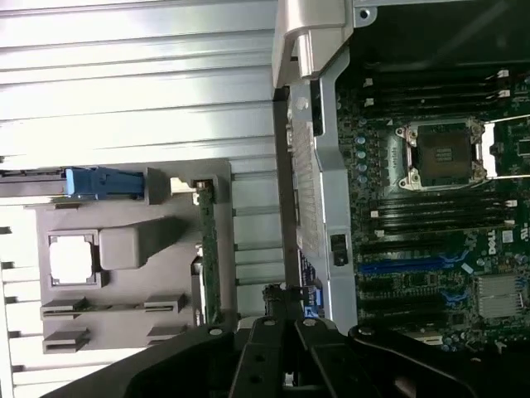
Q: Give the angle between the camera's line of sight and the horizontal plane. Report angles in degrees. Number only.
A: 90
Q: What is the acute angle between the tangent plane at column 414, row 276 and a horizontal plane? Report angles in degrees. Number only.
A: 5
